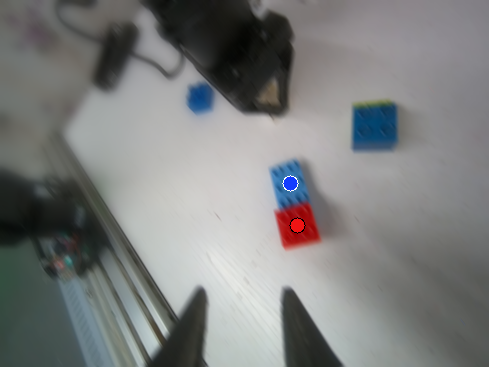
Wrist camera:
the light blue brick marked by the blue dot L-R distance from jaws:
2.0 inches to the right
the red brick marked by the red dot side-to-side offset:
2.0 inches to the right
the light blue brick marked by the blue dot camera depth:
8.1 inches
